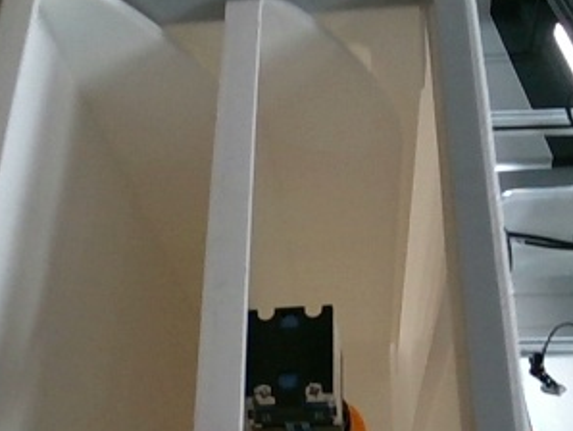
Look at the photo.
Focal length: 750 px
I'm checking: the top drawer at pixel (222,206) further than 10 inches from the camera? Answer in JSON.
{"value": false}
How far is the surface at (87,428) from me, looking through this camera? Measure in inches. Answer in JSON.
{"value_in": 9.0}
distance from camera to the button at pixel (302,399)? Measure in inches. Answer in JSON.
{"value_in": 11.6}
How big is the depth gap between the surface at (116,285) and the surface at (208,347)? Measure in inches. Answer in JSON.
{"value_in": 3.1}
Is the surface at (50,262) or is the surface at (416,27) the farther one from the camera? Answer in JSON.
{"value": "surface at (416,27)"}
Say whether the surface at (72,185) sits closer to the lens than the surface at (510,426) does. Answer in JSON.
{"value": false}
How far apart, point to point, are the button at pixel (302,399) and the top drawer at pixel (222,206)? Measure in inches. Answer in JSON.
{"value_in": 4.6}
